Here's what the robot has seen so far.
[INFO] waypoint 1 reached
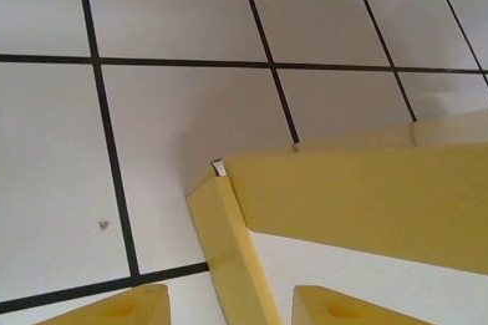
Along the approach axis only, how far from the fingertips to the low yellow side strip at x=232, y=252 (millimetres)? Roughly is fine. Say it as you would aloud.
Eighty-two millimetres
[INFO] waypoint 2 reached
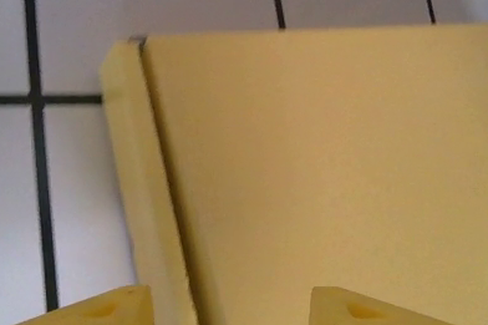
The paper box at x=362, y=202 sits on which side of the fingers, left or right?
Right
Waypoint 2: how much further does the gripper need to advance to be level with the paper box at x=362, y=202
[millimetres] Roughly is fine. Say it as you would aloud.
Sixty-six millimetres
